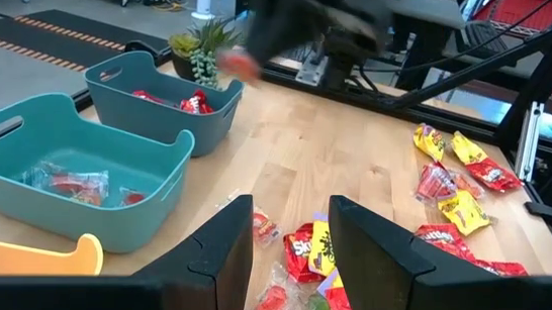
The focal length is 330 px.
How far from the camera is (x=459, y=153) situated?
59.8 cm

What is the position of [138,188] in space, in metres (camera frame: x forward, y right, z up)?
(0.386, -0.165, -0.040)

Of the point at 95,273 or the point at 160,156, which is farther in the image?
the point at 160,156

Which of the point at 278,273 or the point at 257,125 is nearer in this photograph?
the point at 278,273

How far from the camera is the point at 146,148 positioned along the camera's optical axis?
388mm

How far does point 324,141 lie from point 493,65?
13.82 inches

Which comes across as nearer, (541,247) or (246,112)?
(541,247)

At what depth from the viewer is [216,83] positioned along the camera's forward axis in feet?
2.08

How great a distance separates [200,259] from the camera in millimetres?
64

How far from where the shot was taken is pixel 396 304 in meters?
0.07

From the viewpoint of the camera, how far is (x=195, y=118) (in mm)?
400

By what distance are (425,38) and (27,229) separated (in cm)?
112.2

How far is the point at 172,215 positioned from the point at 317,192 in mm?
194

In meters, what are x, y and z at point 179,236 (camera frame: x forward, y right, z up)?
(0.347, -0.103, -0.087)

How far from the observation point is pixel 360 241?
0.08m

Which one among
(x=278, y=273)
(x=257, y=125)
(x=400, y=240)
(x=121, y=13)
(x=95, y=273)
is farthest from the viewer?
(x=121, y=13)

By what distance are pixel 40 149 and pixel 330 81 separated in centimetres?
54.5

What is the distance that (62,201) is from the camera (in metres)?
0.26

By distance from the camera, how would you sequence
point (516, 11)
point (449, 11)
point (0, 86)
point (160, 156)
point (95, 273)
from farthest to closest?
1. point (516, 11)
2. point (0, 86)
3. point (449, 11)
4. point (160, 156)
5. point (95, 273)

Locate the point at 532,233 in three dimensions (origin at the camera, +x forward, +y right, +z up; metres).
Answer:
(0.469, 0.362, -0.111)

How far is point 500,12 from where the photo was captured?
2.33 meters

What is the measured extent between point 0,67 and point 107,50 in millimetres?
791
